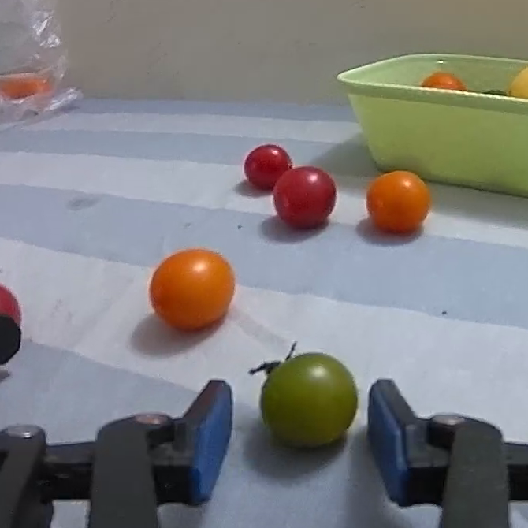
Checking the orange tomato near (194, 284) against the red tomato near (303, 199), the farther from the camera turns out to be the red tomato.
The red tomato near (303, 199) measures 0.030 m across.
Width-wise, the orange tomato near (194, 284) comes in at 0.031 m.
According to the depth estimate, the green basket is 0.293 m from the camera.
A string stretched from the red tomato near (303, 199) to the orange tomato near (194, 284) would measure 0.086 m.
